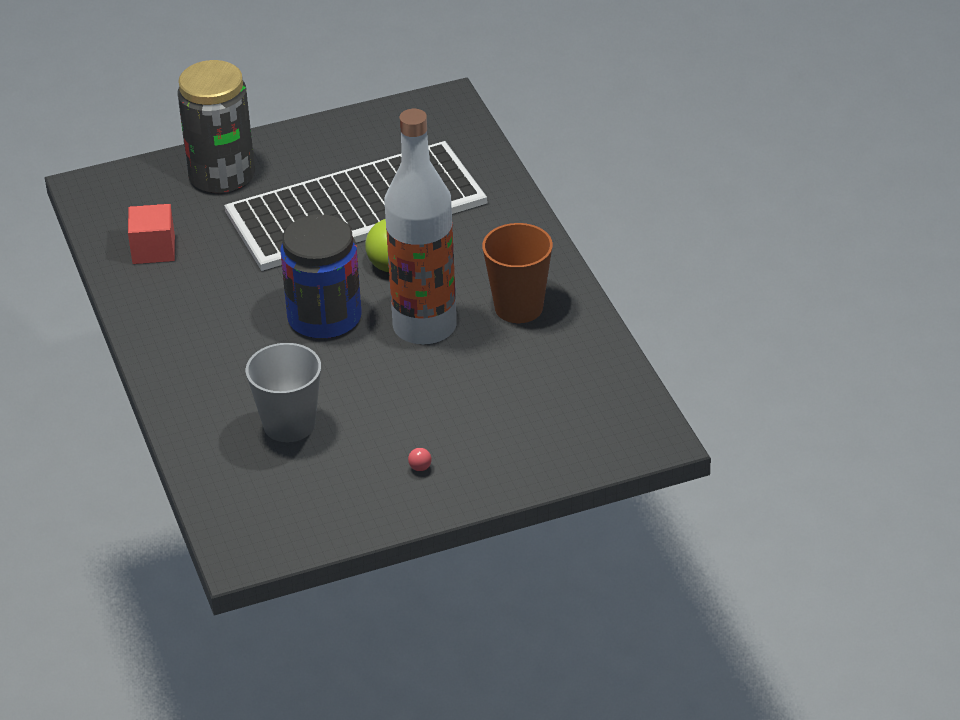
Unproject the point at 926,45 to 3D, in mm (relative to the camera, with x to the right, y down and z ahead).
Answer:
(842, -593, 4778)

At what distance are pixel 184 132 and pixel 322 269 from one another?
0.357 meters

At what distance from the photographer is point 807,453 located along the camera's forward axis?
3956 millimetres

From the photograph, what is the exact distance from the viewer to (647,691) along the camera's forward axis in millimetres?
3601

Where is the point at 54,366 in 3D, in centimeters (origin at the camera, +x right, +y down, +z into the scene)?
(-69.9, 1.1, 416.0)

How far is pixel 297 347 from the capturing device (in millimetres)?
2844

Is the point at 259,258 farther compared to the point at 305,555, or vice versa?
the point at 259,258

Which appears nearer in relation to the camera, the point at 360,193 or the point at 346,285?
the point at 346,285

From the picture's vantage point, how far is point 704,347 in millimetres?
4151

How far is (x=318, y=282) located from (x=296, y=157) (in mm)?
376

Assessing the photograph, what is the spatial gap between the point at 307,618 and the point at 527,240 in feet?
3.125

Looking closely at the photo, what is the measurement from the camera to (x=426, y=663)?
3.652 m

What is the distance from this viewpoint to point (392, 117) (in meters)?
3.309

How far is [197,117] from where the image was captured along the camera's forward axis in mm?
3116

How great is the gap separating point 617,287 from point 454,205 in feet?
3.803

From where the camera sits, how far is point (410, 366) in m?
2.941

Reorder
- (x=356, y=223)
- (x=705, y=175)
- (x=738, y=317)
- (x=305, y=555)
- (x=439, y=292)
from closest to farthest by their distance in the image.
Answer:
(x=305, y=555)
(x=439, y=292)
(x=356, y=223)
(x=738, y=317)
(x=705, y=175)

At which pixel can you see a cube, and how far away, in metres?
(151, 234), 3.067 metres

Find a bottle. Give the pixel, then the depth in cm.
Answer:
(420,241), 286.8 cm
